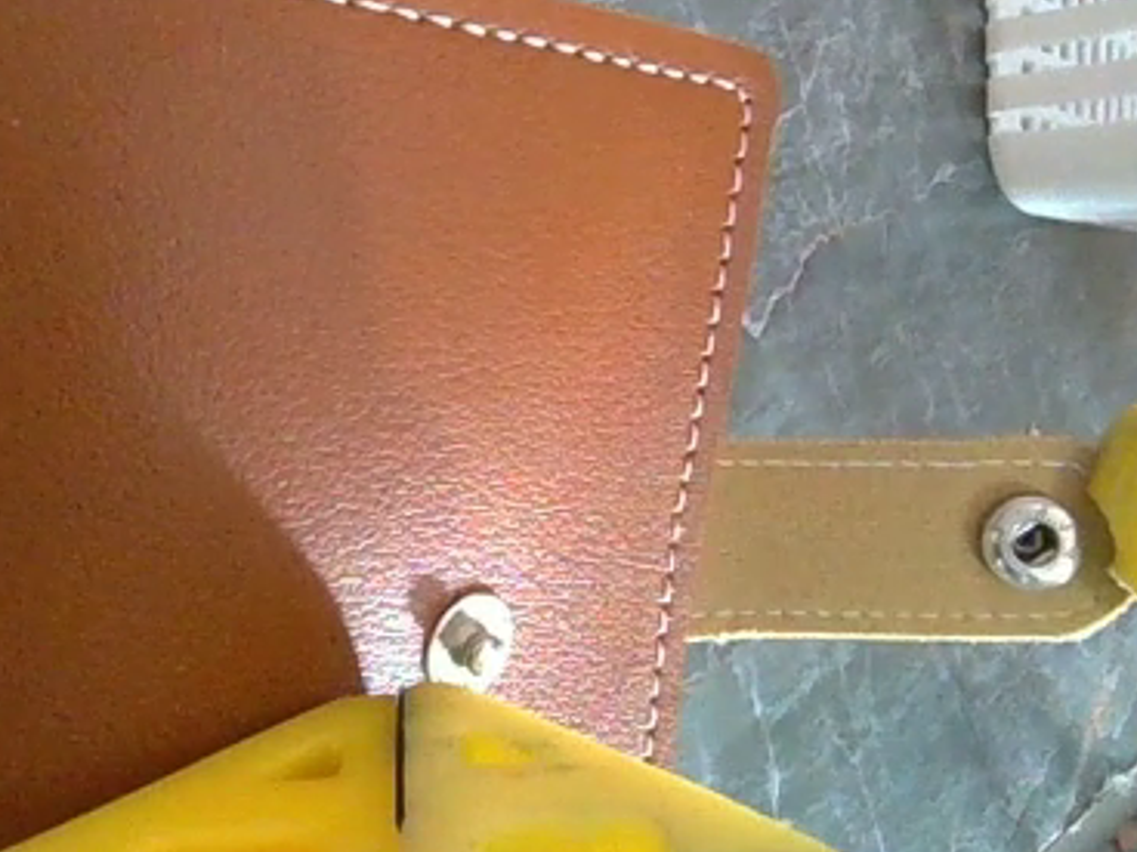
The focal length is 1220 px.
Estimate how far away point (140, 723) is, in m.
0.086
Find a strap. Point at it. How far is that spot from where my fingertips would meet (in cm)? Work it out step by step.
Where the fingertips would meet: at (423, 751), depth ≈ 9.4 cm
Strap: at (832, 538), depth ≈ 12.1 cm
Forward = object depth - fingertip depth = 12.1 - 9.4 = 2.7 cm
Right of the fingertips ≈ 4.1 cm
Down from the fingertips ≈ -1.1 cm
Distance = √(forward² + right² + down²) = √(2.7² + 4.1² + (-1.1)²) = 5.0 cm
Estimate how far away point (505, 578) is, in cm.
10.2
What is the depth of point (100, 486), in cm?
8.3
